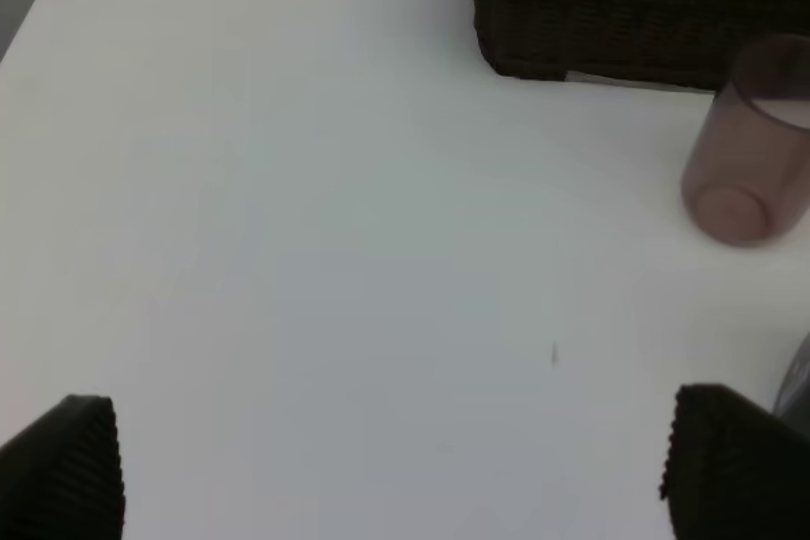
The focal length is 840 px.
On which side of the cup, left or right as the camera sees it, should a brace go so it doesn't tip when the gripper pulls it sideways?
Answer: Left.
Which side edge, left or right, would the cup leave the frame through if it took the shortest horizontal path out?
Answer: Right.
